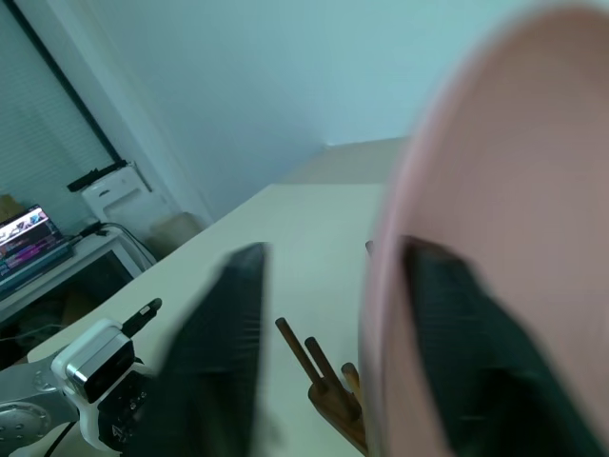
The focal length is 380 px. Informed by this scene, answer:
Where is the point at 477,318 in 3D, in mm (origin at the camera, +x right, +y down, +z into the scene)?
(33, 17, 69)

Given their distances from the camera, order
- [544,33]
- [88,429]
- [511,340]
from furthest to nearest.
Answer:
[88,429] > [544,33] > [511,340]

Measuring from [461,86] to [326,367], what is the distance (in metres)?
0.230

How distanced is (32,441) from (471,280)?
40.5 cm

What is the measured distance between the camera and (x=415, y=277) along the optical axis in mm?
79

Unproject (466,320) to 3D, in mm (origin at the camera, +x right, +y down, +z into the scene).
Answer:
(31, 17, 70)

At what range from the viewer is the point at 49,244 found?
1.354 metres

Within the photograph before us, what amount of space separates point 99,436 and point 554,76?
34.4 cm

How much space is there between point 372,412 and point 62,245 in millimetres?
1578

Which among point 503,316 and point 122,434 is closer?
point 503,316

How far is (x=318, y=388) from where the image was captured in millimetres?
270

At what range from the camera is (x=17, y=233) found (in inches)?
50.94

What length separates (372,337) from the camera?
0.079 metres

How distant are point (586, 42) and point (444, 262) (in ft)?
0.298

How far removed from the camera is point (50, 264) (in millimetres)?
1288

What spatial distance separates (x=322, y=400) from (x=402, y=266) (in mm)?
215

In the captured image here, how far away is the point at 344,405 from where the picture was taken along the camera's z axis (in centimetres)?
25.3

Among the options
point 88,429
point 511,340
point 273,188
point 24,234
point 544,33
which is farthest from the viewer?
point 24,234

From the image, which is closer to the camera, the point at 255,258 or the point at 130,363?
the point at 255,258

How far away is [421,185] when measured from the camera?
0.276 ft

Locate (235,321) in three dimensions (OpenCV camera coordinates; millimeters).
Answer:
(-12, 18, 71)

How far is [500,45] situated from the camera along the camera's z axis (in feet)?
0.311

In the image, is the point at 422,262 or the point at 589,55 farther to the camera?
the point at 589,55
